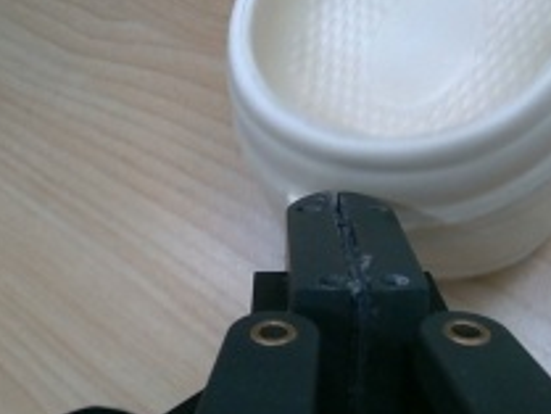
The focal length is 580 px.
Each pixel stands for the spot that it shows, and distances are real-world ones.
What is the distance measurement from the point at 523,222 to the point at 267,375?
0.225ft

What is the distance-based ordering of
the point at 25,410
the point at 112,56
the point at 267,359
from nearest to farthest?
the point at 267,359, the point at 25,410, the point at 112,56

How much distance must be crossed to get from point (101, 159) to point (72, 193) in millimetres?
15

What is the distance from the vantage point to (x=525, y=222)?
0.362ft

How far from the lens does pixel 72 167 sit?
0.195 metres

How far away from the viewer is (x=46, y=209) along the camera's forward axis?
190 millimetres

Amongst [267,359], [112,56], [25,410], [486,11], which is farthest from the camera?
[112,56]

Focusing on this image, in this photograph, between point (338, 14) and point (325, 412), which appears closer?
point (325, 412)

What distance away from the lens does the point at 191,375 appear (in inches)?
5.95

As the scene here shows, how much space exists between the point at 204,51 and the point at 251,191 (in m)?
0.062

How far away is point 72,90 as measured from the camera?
212 millimetres

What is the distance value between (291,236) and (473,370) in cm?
3.7

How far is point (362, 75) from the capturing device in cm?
13.1

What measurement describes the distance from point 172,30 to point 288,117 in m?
0.124

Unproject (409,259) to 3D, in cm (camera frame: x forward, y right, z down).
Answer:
(8.3, 2.0, 0.8)

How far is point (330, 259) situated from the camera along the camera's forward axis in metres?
0.084

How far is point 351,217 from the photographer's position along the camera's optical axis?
95mm

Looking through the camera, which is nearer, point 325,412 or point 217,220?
point 325,412

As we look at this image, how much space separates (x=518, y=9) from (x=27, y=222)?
0.513 feet

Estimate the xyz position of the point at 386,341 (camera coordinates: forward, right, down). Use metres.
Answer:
(0.077, 0.015, 0.018)

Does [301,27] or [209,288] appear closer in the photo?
[301,27]

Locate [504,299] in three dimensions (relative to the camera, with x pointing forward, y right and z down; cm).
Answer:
(13.9, 5.6, 2.3)

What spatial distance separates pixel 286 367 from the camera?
6.6cm
